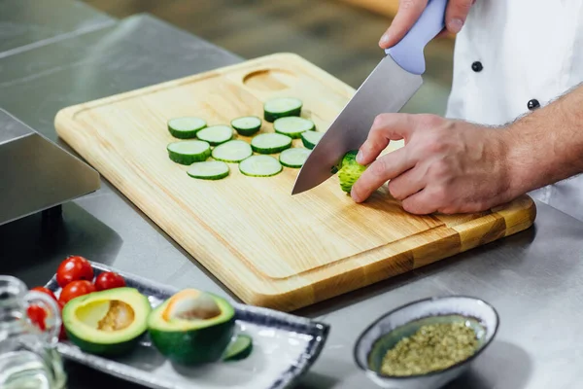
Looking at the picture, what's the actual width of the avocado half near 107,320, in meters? 0.07
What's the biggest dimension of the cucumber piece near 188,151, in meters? 0.04
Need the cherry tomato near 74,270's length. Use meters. 0.03
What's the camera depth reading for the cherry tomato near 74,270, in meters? 1.14
